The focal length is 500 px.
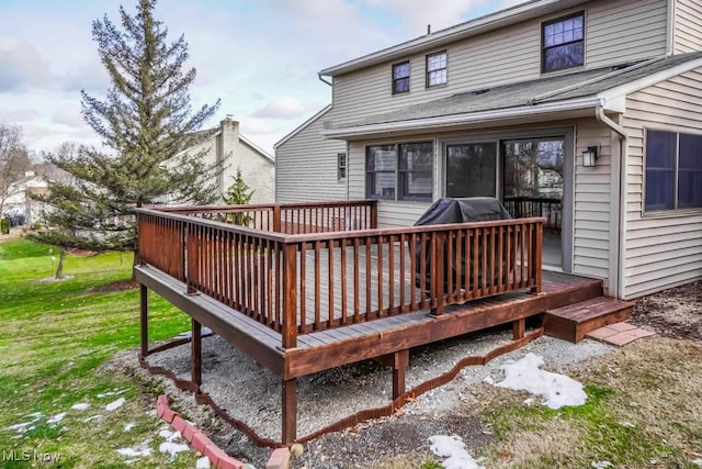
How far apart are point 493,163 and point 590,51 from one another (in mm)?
2789

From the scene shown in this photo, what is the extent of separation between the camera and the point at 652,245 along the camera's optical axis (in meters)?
6.30

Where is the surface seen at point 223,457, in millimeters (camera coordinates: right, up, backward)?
(-883, -1538, -3420)

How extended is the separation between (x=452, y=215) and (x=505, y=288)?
88 centimetres

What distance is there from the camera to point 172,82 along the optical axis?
1458 centimetres

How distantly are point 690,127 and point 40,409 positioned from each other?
870 centimetres

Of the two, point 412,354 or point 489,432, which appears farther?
point 412,354

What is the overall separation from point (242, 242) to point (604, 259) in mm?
4455

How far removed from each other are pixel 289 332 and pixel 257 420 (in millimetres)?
1175

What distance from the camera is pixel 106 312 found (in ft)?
34.5

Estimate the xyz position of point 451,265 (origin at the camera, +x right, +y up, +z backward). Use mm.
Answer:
(879, -269, -4336)

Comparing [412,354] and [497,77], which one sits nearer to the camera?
[412,354]

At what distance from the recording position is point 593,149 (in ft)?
19.6

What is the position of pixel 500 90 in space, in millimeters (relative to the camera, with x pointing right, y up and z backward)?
(2717, 2607, -8984)

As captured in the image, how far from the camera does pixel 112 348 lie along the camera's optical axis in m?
7.39

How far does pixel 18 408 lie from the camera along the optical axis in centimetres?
541

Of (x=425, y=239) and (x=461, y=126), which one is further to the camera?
(x=461, y=126)

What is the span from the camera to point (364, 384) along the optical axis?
4445mm

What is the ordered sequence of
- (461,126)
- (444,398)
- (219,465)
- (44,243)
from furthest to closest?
1. (44,243)
2. (461,126)
3. (444,398)
4. (219,465)

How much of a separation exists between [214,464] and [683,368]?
13.1ft

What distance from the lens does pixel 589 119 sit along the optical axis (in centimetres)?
602

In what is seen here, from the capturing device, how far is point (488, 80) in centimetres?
1005

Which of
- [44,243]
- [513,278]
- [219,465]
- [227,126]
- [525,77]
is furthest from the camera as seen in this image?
[227,126]
